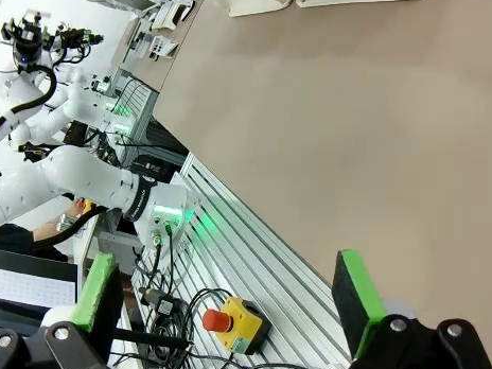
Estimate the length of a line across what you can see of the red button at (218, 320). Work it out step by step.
Real size ≈ 4.8 cm
Endpoints: (202, 319), (231, 322)
Size in pixels = sqrt((231 - 202)^2 + (322 - 319)^2) = 29 px
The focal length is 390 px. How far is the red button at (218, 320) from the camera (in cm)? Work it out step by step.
Depth = focal length * real size / size in pixels = 390 * 4.8 / 29 = 64.6 cm
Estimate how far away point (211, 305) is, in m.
0.780
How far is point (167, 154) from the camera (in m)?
2.138
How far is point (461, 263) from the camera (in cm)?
25.4
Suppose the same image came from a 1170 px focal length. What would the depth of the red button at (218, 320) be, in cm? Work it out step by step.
Depth = focal length * real size / size in pixels = 1170 * 4.8 / 29 = 193.7 cm
